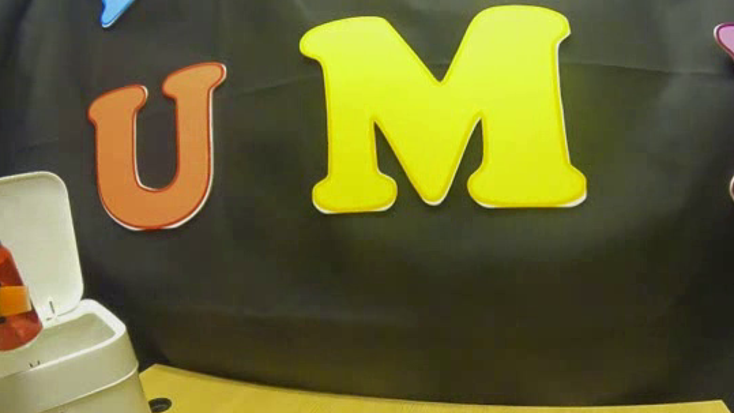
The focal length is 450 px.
The spot at [636, 177] vs the spot at [140, 96]: is the first one nearer the camera? (yes/no)
Yes.
Does the spot at [580, 306] fall at a range of less than 20 cm from the camera? (yes/no)
No.
How far does the camera sit from the spot at [432, 111]?
Approximately 54.4 cm.
From the camera's point of view, which is nearer: the spot at [628, 246] or the spot at [319, 325]?
The spot at [628, 246].
how far between the spot at [319, 325] and the spot at [636, 177]
Approximately 50.2 cm.
What is the Euclidean distance between the spot at [172, 52] and the spot at [432, 111]?
Approximately 45.2 cm.
